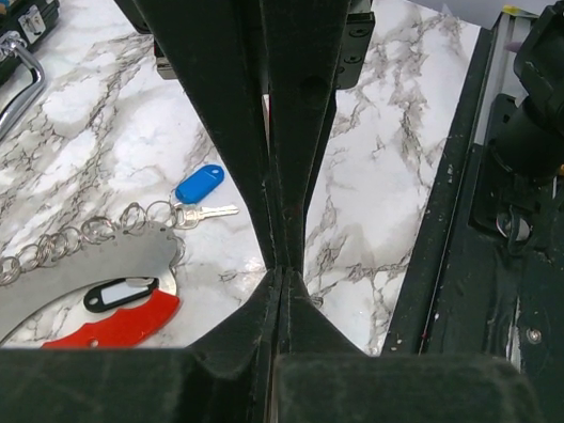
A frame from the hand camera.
Range to pixel x=340, y=251 in inches? Round it. Answer in a sentence.
Pixel x=340, y=251 has a depth from the camera of 13 inches.
Are the camera and pixel x=465, y=93 less than 9 inches apart?
No
Hey, which is nearer the camera, pixel x=357, y=342 or pixel x=261, y=65? Answer in a sentence.
Depth-wise, of pixel x=357, y=342 and pixel x=261, y=65, the nearer is pixel x=261, y=65.
Using depth, how far is pixel x=340, y=251 from pixel x=213, y=256 in inches? Round it. Answer in a sentence.
Pixel x=213, y=256 lies at a distance from pixel x=340, y=251 of about 4 inches.
what is distance of pixel x=213, y=256 to the camera
(in inches) Round it. Answer in a sentence.
As far as I can tell, pixel x=213, y=256 is 13 inches from the camera.
Taking 30 inches as the threshold, is pixel x=541, y=346 beyond it from the camera?
No
